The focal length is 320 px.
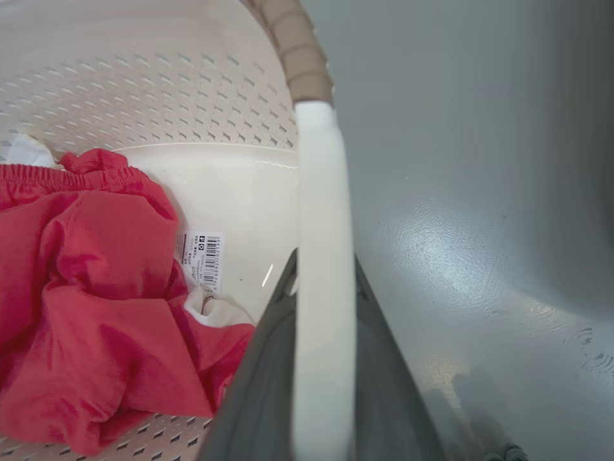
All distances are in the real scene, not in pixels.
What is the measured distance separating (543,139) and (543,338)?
7.98 inches

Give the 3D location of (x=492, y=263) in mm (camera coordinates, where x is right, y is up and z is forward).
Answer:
(194, -35, 325)

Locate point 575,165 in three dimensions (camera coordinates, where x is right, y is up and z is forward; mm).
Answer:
(273, 66, 310)

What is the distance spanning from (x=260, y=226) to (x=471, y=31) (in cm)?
34.0

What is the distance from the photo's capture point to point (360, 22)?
36.3cm

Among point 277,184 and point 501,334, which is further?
point 501,334

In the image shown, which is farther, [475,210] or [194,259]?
[475,210]

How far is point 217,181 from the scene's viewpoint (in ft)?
0.717

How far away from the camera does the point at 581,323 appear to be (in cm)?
29.7

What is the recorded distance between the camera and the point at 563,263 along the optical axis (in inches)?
12.04

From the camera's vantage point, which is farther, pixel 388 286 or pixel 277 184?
pixel 388 286

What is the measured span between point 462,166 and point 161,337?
32.8cm

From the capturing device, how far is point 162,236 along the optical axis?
0.648 feet

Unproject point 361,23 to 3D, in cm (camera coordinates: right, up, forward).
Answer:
(6.4, 24.2, 36.3)

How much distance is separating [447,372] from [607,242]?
0.204 m

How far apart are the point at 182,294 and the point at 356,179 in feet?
0.785

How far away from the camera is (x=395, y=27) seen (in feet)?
1.187

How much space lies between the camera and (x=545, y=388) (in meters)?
0.301

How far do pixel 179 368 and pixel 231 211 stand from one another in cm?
10.2

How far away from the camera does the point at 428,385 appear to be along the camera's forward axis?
0.329m

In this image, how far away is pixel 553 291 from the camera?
306mm
